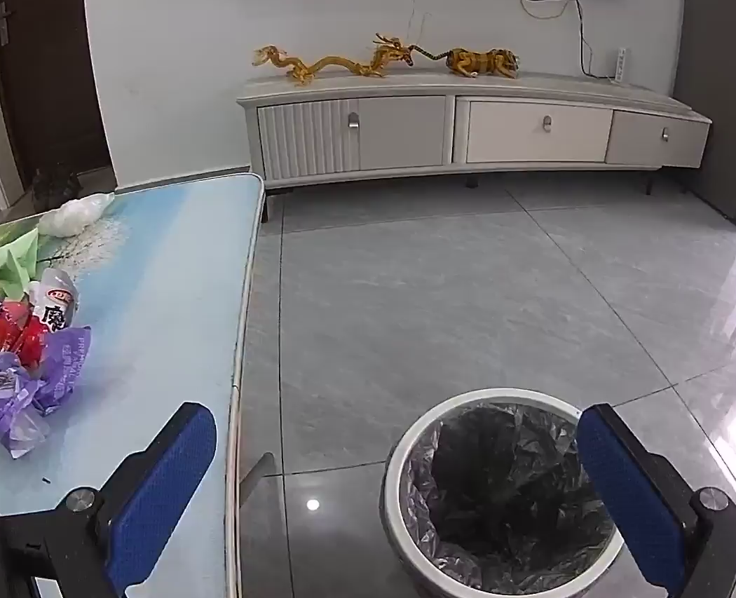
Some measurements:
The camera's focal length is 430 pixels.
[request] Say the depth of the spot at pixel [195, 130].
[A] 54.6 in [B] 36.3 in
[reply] [A] 54.6 in
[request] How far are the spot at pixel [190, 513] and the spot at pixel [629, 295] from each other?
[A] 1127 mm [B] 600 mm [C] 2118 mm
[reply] [A] 1127 mm
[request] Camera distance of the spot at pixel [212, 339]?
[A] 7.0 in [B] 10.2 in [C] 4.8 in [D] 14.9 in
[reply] [B] 10.2 in
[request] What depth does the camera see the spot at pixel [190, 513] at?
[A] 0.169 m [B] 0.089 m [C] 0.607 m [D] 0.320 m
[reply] [A] 0.169 m
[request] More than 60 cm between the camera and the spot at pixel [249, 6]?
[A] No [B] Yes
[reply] [B] Yes
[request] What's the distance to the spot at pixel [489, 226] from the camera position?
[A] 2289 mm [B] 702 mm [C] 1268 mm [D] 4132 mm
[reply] [C] 1268 mm
